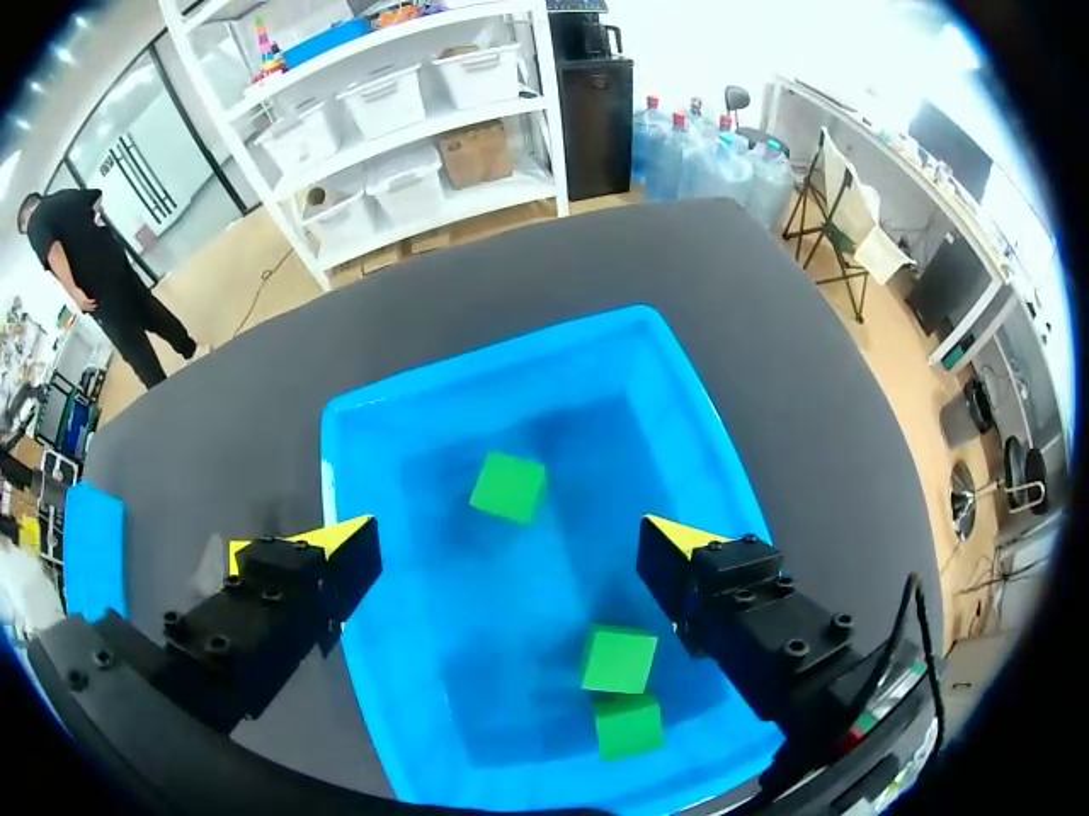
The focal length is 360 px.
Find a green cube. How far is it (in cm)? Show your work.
Position in the image: (507, 488)
Opposite edges: (479, 477), (540, 497)
Size in the image = sqrt((540 - 479)^2 + (497 - 477)^2) = 64 px
Real size: about 3.1 cm
Depth = focal length * real size / size in the image = 360 * 3.1 / 64 = 17.4 cm
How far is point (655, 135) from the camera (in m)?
1.09
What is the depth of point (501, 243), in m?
0.30
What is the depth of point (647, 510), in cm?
18.0
